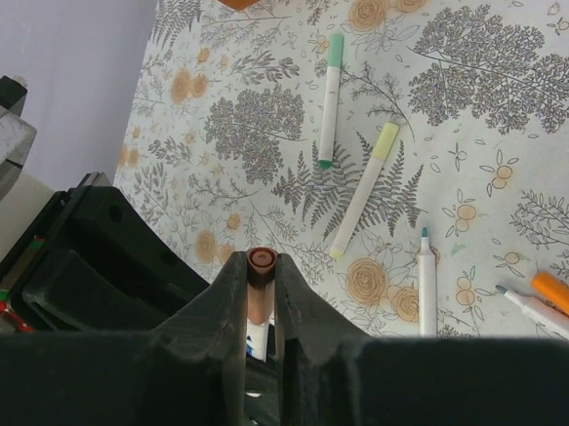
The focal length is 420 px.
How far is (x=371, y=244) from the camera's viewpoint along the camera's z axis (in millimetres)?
358

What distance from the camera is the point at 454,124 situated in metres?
0.320

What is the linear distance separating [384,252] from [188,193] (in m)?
0.275

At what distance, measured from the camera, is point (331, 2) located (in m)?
0.402

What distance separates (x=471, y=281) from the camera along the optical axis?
1.001ft

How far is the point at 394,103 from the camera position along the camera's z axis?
13.90 inches

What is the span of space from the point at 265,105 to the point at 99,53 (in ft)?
1.105

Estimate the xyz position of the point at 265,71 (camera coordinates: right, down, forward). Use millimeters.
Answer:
(-20, -152, 452)

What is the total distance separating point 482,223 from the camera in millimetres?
303

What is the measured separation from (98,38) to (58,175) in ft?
0.718

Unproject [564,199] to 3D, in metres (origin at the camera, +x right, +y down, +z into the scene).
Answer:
(0.176, -0.009, 0.273)

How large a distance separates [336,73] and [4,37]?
0.453m

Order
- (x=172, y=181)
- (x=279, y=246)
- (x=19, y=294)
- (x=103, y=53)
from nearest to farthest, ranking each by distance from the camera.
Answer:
(x=19, y=294)
(x=279, y=246)
(x=172, y=181)
(x=103, y=53)

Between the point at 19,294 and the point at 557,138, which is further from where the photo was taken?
the point at 557,138

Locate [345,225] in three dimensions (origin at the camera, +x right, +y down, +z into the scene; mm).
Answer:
(52, 11, 371)

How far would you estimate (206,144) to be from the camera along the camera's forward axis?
1.678 ft

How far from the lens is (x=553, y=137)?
278 mm

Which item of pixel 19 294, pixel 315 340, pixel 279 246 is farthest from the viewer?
pixel 279 246

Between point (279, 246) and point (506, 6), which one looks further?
point (279, 246)

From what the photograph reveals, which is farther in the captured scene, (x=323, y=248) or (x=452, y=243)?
(x=323, y=248)

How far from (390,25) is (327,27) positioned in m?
0.067

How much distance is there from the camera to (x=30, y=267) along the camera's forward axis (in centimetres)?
14.9

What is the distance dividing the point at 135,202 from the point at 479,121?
1.553 feet
